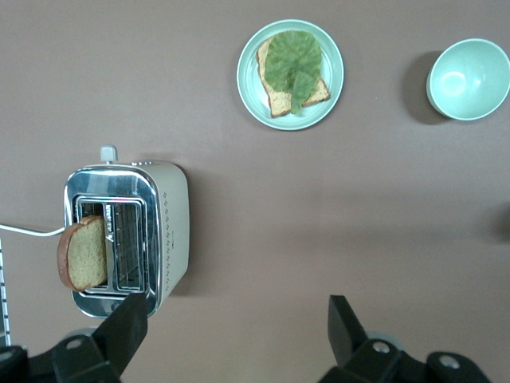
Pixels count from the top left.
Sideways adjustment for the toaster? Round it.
left: 17 centimetres

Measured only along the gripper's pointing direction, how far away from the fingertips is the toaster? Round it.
31 centimetres

